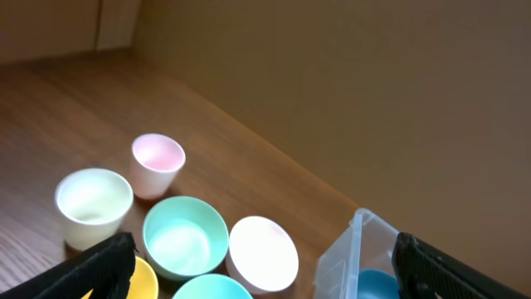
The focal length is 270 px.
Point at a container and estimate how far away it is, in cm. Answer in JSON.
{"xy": [358, 250], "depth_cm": 38.0}
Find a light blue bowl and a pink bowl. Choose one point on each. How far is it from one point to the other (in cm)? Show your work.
Light blue bowl: at (185, 227), depth ≈ 42.5 cm
Pink bowl: at (262, 257), depth ≈ 45.3 cm
Gap in the image plane ≈ 13.4 cm
Depth gap = 45.3 − 42.5 = 2.8 cm
Straight-line distance = √(gap in the image plane² + depth gap²) = √(13.4² + 2.8²) = 13.7 cm
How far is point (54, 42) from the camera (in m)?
0.548
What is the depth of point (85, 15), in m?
0.571
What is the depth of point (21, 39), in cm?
49.2
